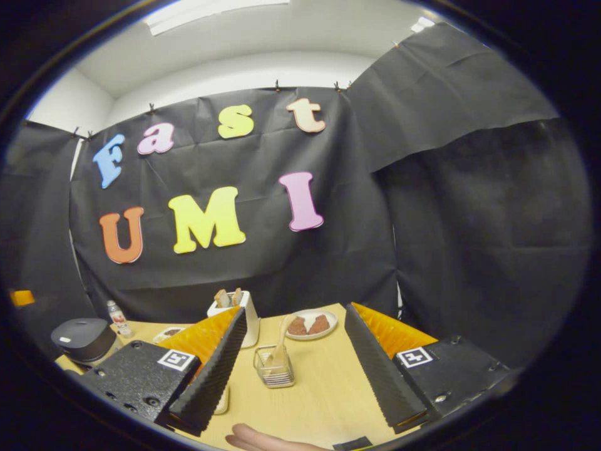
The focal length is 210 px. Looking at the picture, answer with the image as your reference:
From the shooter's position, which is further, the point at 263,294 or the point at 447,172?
the point at 263,294

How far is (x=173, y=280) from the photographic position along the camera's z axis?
29.80 inches

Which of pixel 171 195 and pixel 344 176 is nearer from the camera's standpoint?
pixel 171 195

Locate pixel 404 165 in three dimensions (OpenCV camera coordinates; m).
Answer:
(0.467, -0.302, 0.770)

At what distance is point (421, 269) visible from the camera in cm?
79.3

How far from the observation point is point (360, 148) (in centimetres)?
95.1

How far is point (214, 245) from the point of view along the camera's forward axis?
833mm

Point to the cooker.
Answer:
(83, 338)

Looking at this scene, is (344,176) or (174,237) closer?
(174,237)

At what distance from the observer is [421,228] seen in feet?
2.50

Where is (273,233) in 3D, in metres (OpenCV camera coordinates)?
(-0.119, 0.039, 0.875)

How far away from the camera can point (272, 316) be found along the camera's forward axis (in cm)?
85.8

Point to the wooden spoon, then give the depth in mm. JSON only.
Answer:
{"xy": [283, 335], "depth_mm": 385}

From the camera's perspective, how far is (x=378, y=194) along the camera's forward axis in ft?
3.11

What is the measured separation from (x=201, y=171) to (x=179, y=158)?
156mm

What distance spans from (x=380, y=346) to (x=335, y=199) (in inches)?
35.95

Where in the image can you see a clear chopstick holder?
(273, 369)

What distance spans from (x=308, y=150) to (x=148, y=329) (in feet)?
4.03

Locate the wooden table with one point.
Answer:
(322, 388)

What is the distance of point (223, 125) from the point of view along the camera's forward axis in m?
0.86

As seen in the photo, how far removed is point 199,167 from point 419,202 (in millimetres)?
1021
